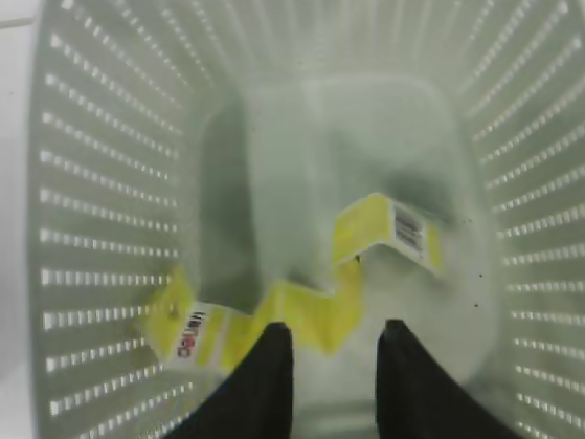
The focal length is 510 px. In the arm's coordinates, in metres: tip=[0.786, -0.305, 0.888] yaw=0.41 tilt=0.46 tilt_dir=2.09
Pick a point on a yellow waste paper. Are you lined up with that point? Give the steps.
Yellow waste paper: at (305, 310)
Where the gripper would land: (339, 298)
Gap right in the image ~ -0.014 m
Gap up in the image ~ -0.004 m
Image right, in the arm's axes = (cos(yaw), sin(yaw)) = (cos(0.41), sin(0.41)) = (0.917, 0.399)
Image up, in the arm's axes = (-sin(yaw), cos(yaw)) = (-0.399, 0.917)
Move = gap right * image right + gap up * image up = -0.014 * (0.917, 0.399) + (-0.004) * (-0.399, 0.917) = (-0.011, -0.009) m
Goal = tip + move = (0.786, -0.305) + (-0.011, -0.009) = (0.775, -0.314) m
Distance to move = sqrt((-0.011)**2 + (-0.009)**2) = 0.014 m
Lined up (within 0.02 m)? 0.014 < 0.02, so yes
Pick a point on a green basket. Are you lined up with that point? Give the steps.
Green basket: at (105, 207)
Where the gripper would land: (339, 298)
Gap right in the image ~ -0.079 m
Gap up in the image ~ 0.036 m
Image right, in the arm's axes = (cos(yaw), sin(yaw)) = (cos(0.41), sin(0.41)) = (0.917, 0.399)
Image up, in the arm's axes = (-sin(yaw), cos(yaw)) = (-0.399, 0.917)
Move = gap right * image right + gap up * image up = -0.079 * (0.917, 0.399) + 0.036 * (-0.399, 0.917) = (-0.087, 0.001) m
Goal = tip + move = (0.786, -0.305) + (-0.087, 0.001) = (0.699, -0.304) m
Distance to move = sqrt((-0.087)**2 + 0.001**2) = 0.087 m
Lined up (within 0.02 m)? 0.087 >= 0.02, so no
